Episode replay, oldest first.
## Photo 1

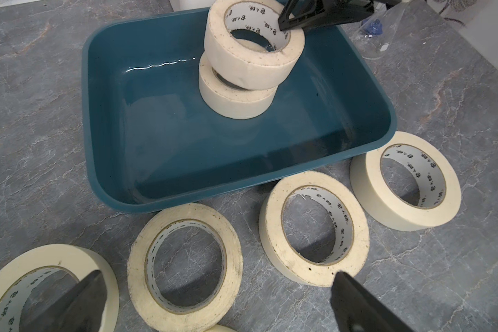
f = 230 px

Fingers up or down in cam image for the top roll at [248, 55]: up
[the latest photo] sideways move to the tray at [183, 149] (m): 0.043 to the left
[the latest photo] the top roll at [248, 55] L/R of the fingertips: right
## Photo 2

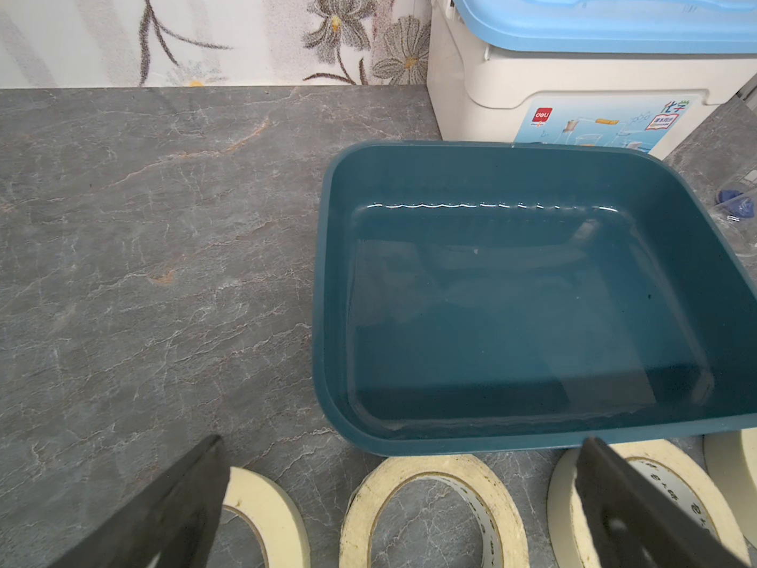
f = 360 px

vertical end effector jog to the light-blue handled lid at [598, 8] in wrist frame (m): 0.122 up
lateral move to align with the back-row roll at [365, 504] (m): 0.020 to the left
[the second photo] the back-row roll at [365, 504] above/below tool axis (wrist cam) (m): 0.138 down
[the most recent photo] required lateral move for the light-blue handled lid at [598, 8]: right
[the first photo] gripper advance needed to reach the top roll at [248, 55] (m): 0.218
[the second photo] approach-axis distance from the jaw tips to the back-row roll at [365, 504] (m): 0.068
